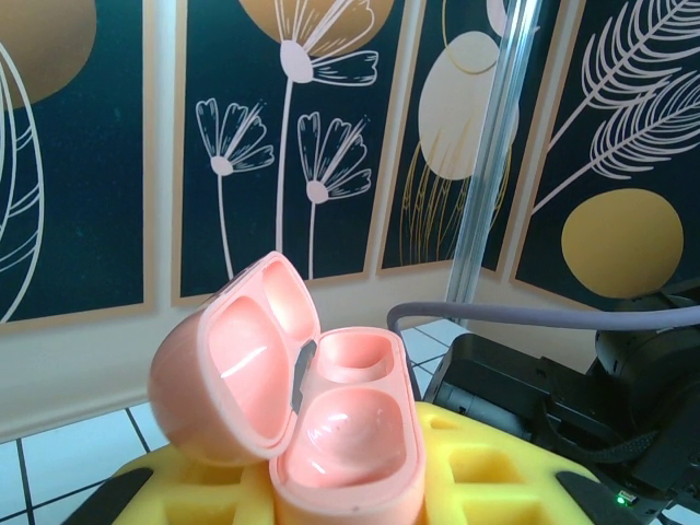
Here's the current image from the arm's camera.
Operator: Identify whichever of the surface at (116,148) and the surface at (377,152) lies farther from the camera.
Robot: The surface at (377,152).
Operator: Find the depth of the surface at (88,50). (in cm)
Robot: 40.0 centimeters.
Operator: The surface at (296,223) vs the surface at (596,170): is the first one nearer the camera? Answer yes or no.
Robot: Yes.
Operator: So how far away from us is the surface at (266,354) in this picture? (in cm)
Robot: 7.8 centimeters.
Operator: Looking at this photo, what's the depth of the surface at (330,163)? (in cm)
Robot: 62.0 centimeters.
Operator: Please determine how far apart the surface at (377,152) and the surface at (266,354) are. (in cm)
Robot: 62.5 centimeters.
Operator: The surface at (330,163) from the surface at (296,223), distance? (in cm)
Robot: 9.9 centimeters.
